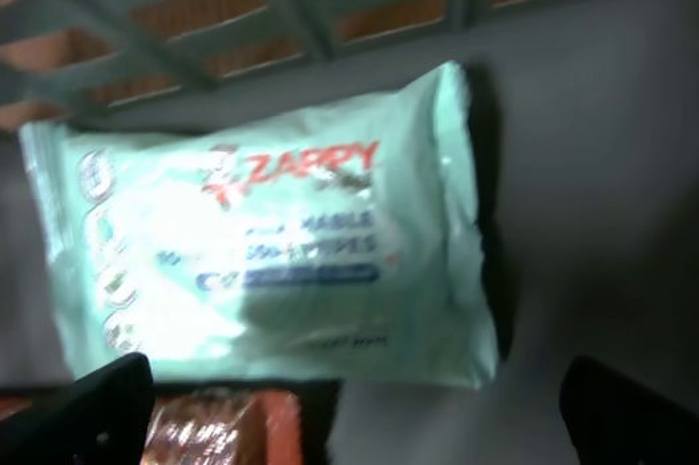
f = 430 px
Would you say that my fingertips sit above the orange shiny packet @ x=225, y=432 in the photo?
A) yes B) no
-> A
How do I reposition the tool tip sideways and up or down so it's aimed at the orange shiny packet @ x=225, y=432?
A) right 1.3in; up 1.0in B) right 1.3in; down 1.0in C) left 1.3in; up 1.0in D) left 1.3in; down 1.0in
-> D
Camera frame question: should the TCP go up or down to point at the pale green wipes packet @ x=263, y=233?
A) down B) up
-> B
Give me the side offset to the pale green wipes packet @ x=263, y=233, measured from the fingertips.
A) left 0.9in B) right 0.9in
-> A
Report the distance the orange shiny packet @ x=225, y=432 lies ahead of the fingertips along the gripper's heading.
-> 0.3in
